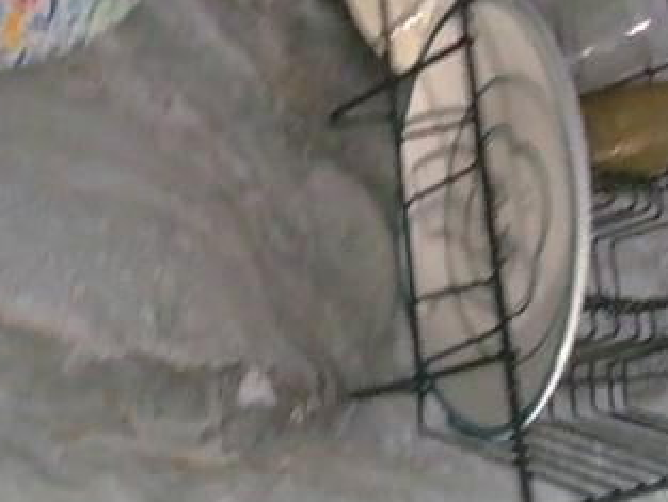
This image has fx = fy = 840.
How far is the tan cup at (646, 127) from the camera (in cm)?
58.8
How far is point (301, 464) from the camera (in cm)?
39.6
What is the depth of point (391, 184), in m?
0.490
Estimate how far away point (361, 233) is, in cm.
46.2
